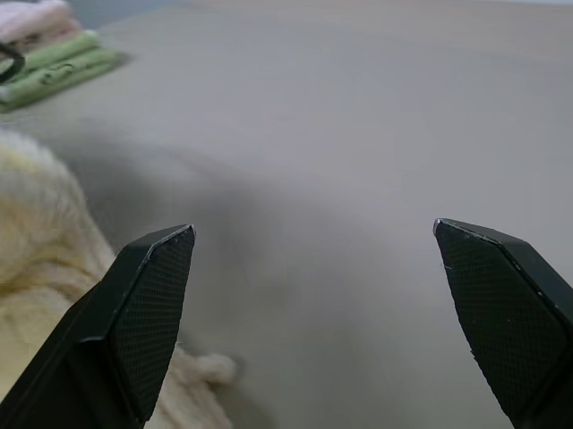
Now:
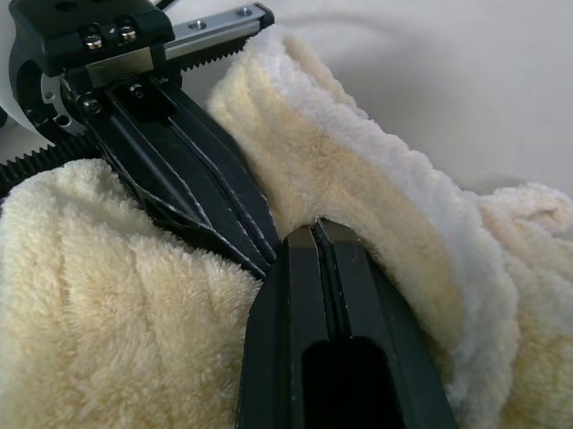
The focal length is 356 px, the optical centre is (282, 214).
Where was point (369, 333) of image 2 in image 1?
out of view
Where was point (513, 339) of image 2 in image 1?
out of view
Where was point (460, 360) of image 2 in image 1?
out of view
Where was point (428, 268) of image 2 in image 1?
out of view
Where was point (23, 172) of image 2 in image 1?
out of view
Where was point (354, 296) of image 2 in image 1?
out of view
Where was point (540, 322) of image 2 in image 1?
out of view
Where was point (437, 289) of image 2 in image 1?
out of view
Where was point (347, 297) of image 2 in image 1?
out of view
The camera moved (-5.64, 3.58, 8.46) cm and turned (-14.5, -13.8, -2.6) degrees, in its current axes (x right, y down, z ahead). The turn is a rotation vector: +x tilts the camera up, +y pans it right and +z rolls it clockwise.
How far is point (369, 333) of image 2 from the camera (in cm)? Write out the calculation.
In image 1: out of view, so can't triangulate
Depth ≈ 5.8 cm
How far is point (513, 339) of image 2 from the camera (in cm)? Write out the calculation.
In image 1: out of view, so can't triangulate
Depth ≈ 6.0 cm
